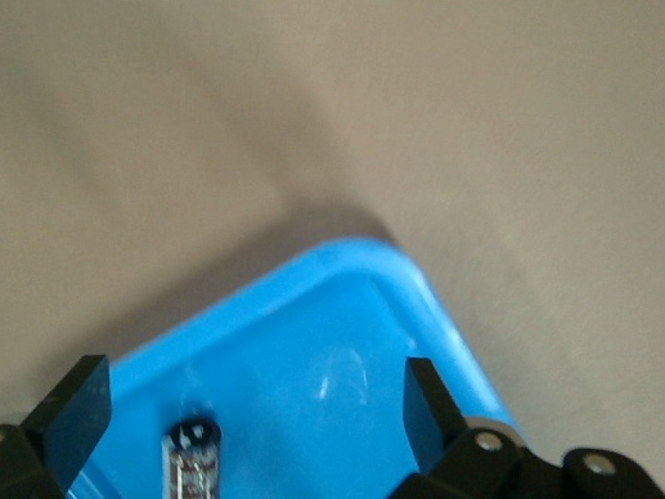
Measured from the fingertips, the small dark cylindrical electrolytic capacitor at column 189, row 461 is 11.6 cm away.
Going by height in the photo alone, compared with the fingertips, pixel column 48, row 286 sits higher.
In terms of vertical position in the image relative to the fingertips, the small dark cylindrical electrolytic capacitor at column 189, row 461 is further down.
